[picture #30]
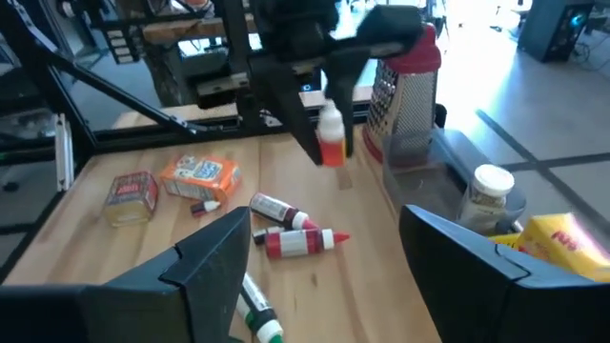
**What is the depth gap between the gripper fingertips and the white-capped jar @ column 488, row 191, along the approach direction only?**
Roughly 9.7 inches.

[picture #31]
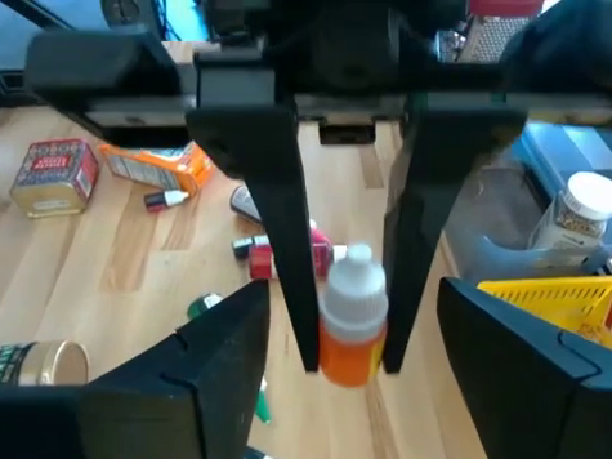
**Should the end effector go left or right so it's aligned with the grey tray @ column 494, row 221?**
It's right for the grey tray @ column 494, row 221.

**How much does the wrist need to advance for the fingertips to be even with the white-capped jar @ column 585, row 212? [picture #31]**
The white-capped jar @ column 585, row 212 is 9.0 inches ahead.

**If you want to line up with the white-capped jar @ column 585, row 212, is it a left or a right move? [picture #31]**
Right.

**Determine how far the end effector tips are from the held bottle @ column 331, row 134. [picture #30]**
Roughly 4.3 inches.

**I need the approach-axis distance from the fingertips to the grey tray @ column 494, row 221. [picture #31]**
Around 13.8 inches forward.

